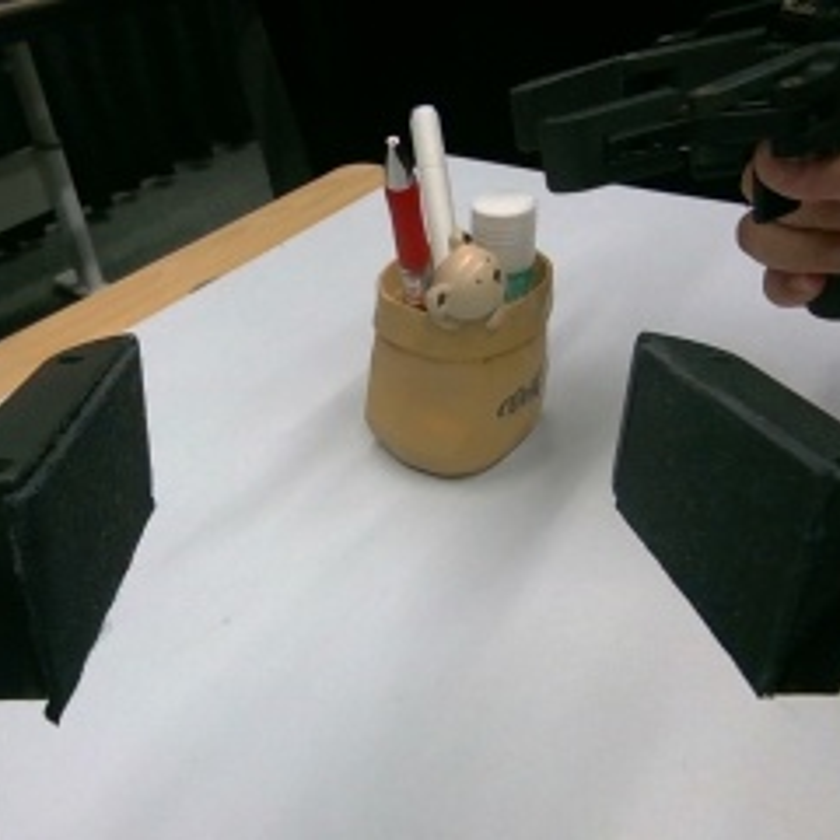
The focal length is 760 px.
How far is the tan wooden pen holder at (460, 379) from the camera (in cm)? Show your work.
Real size ~ 7.2 cm
Edges: (372, 356), (543, 370)
Apparent size = sqrt((543 - 372)**2 + (370 - 356)**2) = 172 px
Depth = focal length * real size / apparent size = 760 * 7.2 / 172 = 31.8 cm
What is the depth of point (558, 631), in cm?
26.4
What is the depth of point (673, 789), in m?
0.22
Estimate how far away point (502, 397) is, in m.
0.31
